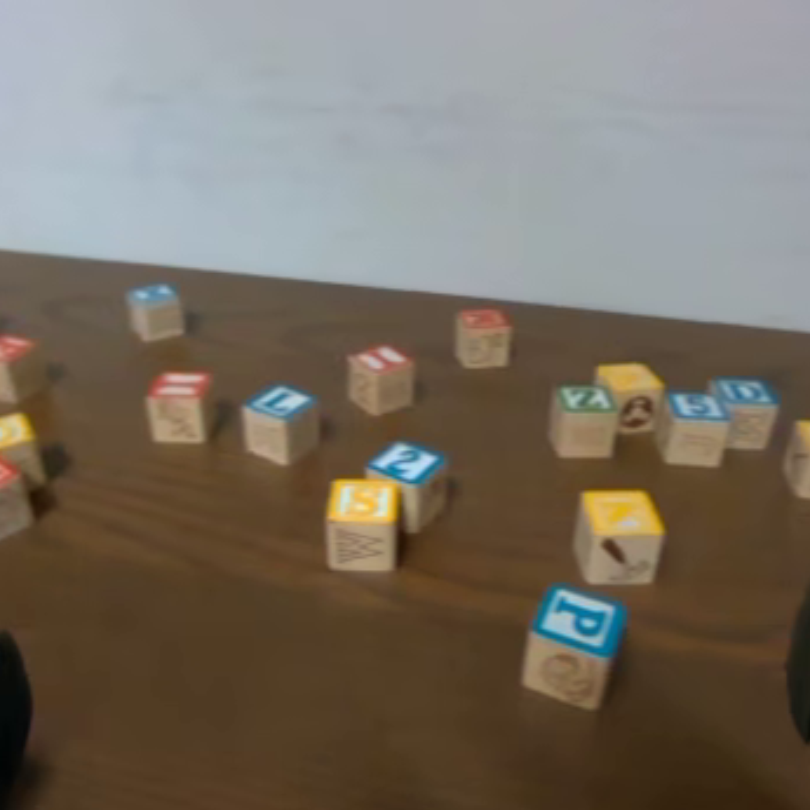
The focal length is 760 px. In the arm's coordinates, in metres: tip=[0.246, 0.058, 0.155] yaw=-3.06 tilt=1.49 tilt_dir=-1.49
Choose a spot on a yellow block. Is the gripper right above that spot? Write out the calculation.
Yellow block: at (367, 501)
Spot straight below the gripper: below the image
Gap right in the image: about -0.018 m
Gap up in the image: about 0.217 m
Image right, in the arm's axes = (cos(yaw), sin(yaw)) = (cos(-3.06), sin(-3.06)) = (-0.997, -0.082)
Image up, in the arm's axes = (-sin(yaw), cos(yaw)) = (0.082, -0.997)
Move = gap right * image right + gap up * image up = -0.018 * (-0.997, -0.082) + 0.217 * (0.082, -0.997) = (0.036, -0.215) m
New position = tip + move = (0.246, 0.058) + (0.036, -0.215) = (0.282, -0.157) m
Distance to move = sqrt(0.036^2 + (-0.215)^2) = 0.218 m
Lined up (within 0.02 m)? 0.218 >= 0.02, so no
